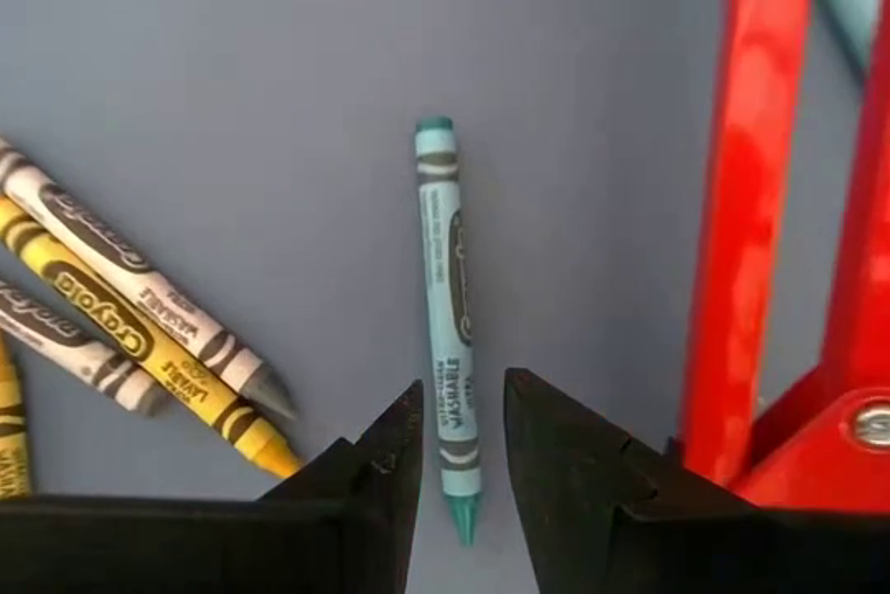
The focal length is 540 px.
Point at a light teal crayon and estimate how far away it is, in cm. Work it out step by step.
Position in the image: (434, 139)
Edge pixels: (433, 117), (466, 545)
Apparent size = √((466 - 433)² + (545 - 117)²) = 429 px
Real size ≈ 9.2 cm
Distance = focal length · real size / apparent size = 540 · 9.2 / 429 = 11.6 cm
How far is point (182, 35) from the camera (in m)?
0.117
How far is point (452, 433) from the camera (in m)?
0.115
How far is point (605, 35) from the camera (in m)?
0.117
